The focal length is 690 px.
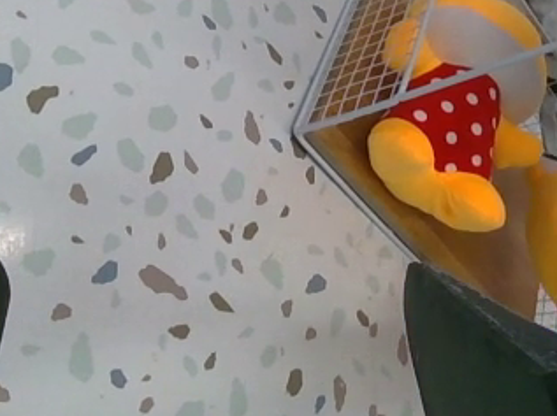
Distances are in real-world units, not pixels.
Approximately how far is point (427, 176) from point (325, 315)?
0.349 ft

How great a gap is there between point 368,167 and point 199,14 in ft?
0.498

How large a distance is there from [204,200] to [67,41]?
111mm

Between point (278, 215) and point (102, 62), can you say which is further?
point (278, 215)

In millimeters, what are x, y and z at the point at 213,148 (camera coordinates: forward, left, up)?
(387, 37, 34)

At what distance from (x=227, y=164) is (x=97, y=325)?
0.401ft

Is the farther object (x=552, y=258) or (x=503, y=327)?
(x=552, y=258)

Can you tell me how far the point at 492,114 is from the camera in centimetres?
44.8

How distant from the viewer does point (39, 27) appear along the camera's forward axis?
12.59 inches

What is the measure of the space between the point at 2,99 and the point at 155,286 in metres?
0.117

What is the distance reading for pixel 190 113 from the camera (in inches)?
14.92

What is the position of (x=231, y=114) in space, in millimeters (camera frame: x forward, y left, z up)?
(401, 28, 55)

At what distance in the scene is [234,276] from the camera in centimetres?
38.3

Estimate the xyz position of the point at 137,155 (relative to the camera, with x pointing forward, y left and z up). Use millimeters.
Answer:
(350, 73, 27)

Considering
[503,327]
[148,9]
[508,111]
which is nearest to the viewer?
[503,327]

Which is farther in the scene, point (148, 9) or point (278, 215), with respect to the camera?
point (278, 215)

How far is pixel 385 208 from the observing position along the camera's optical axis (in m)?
0.474

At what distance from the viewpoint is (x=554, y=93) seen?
71.7 cm

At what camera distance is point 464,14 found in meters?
0.453

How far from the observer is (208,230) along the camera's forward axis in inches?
14.77

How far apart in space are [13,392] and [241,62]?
228mm

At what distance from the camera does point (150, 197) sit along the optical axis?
351 millimetres

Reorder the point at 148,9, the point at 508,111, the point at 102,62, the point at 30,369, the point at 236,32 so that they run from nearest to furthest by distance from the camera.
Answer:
the point at 30,369
the point at 102,62
the point at 148,9
the point at 236,32
the point at 508,111
